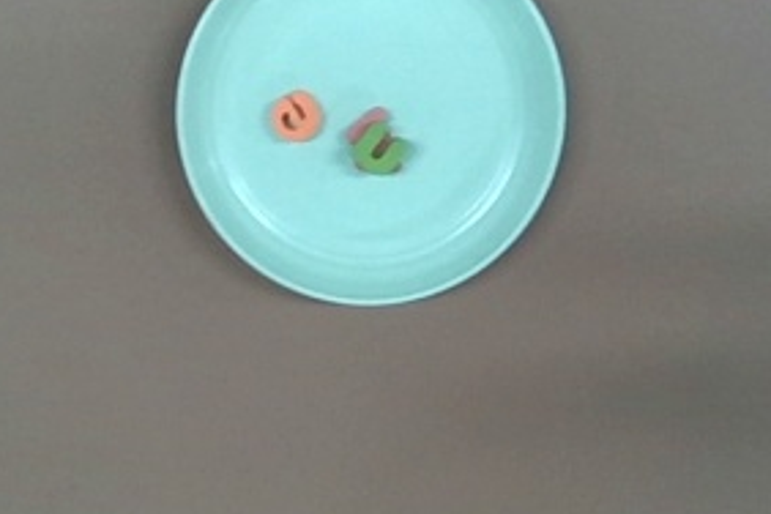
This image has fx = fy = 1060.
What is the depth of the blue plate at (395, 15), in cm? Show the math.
True span ≈ 19.7 cm
Opposite edges: (179, 112), (564, 112)
Span in the image = 564 − 179 = 385 px
Distance from the camera = focal length × true span / span in the image = 1060 × 19.7 / 385 = 54.2 cm
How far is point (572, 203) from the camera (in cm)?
57.7
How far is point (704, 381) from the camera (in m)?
0.599
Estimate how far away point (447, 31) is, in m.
0.550
